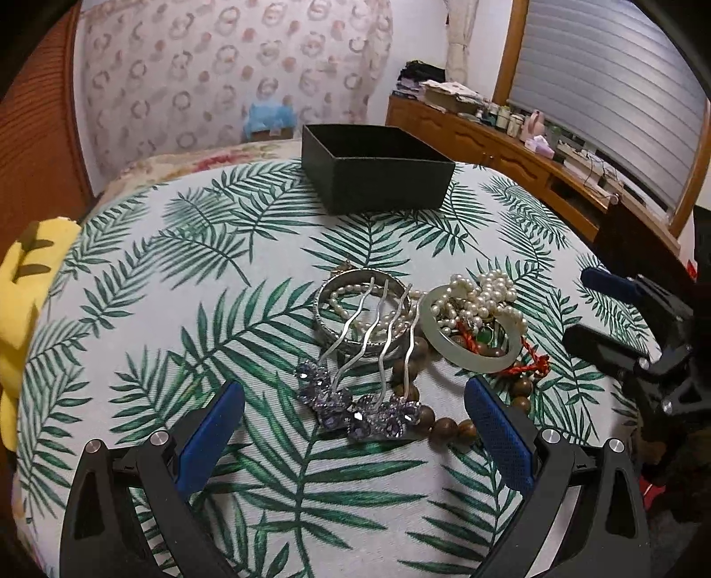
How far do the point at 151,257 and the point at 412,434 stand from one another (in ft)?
0.766

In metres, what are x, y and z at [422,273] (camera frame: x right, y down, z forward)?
(0.052, -0.023, 0.205)

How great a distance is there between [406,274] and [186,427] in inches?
6.77

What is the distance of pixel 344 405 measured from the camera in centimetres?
12.1

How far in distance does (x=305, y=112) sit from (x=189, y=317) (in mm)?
2132

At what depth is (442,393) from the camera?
0.142m

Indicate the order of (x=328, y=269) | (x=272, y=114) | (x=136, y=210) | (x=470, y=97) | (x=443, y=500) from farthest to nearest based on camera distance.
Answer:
(x=272, y=114) > (x=470, y=97) > (x=136, y=210) > (x=328, y=269) > (x=443, y=500)

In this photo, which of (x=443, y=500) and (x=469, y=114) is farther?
(x=469, y=114)

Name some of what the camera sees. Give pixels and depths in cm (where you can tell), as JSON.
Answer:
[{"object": "black box", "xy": [378, 174], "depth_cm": 21.8}, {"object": "silver bangle", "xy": [356, 311]}, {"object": "jade ring", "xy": [471, 329]}, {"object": "leaf-print cloth", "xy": [178, 311], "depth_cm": 15.3}, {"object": "hair comb", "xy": [360, 421], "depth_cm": 11.7}]

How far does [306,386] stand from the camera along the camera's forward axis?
13.4cm

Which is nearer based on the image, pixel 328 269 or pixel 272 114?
pixel 328 269

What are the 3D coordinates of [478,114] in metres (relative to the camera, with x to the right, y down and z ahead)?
(0.828, -1.264, 1.369)

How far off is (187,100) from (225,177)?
186.1cm

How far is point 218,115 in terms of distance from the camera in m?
1.430

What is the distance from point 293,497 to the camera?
3.85 inches

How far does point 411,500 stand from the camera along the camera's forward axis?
10.2cm

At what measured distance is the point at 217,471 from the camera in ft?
0.324

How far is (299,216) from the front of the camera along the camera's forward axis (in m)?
0.234
